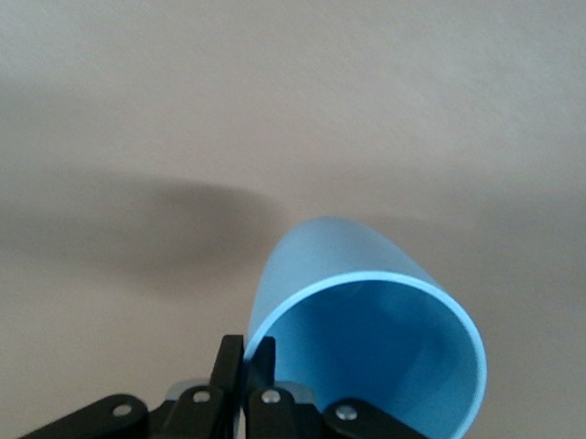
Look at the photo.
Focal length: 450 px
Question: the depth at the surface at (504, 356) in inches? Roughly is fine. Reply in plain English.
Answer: Seen from the camera, the surface at (504, 356) lies at a depth of 15 inches.

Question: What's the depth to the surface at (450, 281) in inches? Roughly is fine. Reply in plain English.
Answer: The depth of the surface at (450, 281) is 14 inches.

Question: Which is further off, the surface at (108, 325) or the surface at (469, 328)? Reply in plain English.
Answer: Between the surface at (469, 328) and the surface at (108, 325), the one that lies farther from the camera is the surface at (108, 325).

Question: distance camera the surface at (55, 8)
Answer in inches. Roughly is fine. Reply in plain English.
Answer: From the lens, the surface at (55, 8) is about 10 inches away.

